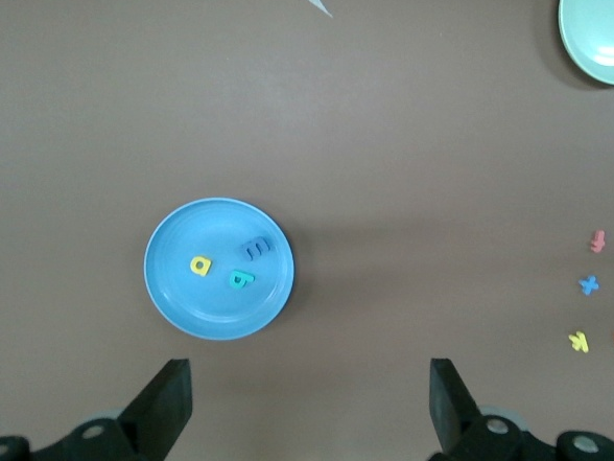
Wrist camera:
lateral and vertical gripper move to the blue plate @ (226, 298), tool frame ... left by 148 mm, down by 92 mm
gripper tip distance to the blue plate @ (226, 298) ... 437 mm
